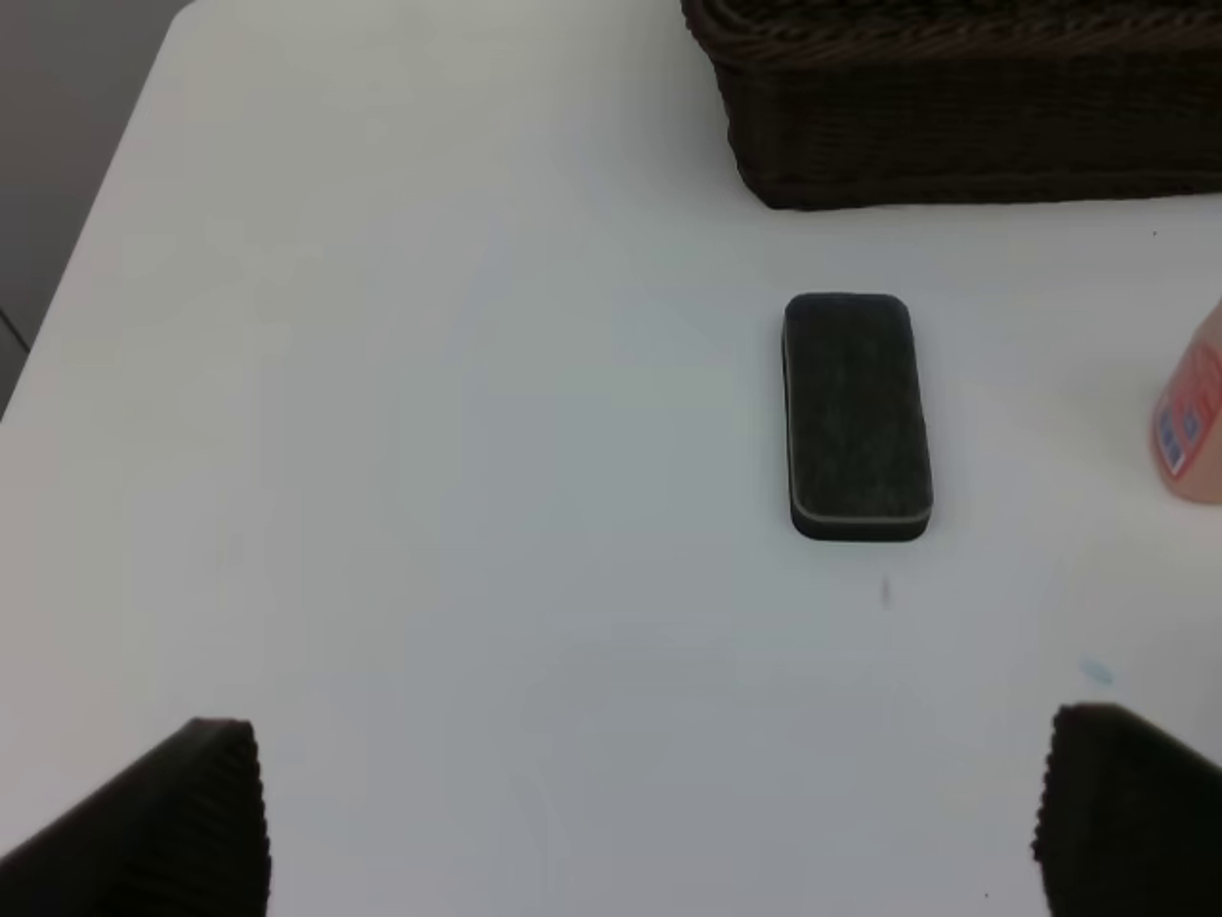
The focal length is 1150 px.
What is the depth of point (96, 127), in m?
0.708
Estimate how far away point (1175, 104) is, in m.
0.463
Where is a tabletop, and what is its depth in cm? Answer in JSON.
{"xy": [480, 383], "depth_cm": 47.2}
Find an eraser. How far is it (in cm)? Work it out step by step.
Position in the image: (858, 413)
Edges: (787, 421), (922, 414)
Size in pixels = √((922 − 787)² + (421 − 414)²) = 135 px
Physical size ≈ 5.1 cm
Depth = focal length × physical size ÷ size in pixels = 1150 × 5.1 ÷ 135 = 43.4 cm
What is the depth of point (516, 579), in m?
0.420
